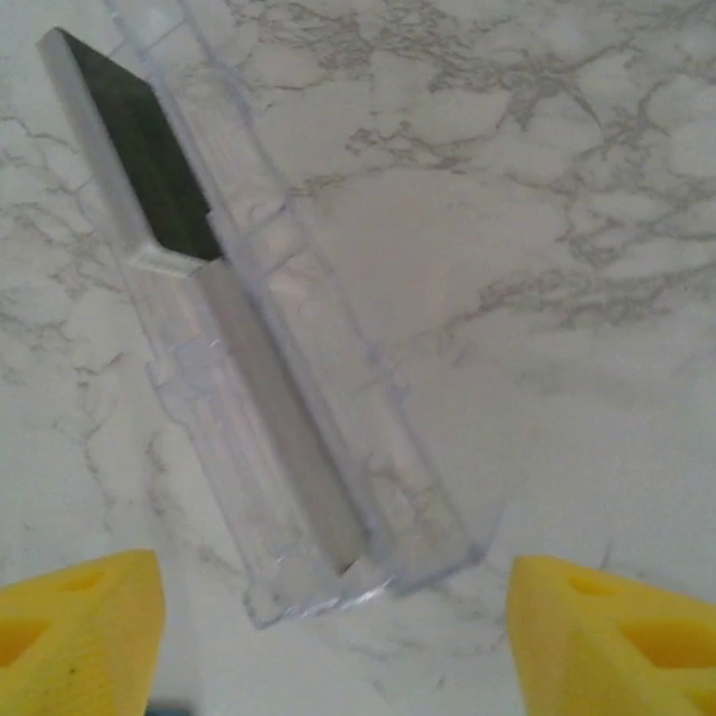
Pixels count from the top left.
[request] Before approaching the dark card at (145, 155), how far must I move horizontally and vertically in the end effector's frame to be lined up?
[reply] The alignment correction needed for the dark card at (145, 155) in gripper coordinates is 6.0 centimeters left and 4.6 centimeters up.
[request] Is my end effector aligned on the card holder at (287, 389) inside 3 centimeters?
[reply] Yes.
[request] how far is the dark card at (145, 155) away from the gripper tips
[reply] The distance separating the dark card at (145, 155) from the fingertips is 14.9 centimeters.
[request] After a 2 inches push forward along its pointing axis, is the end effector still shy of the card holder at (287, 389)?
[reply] Yes.
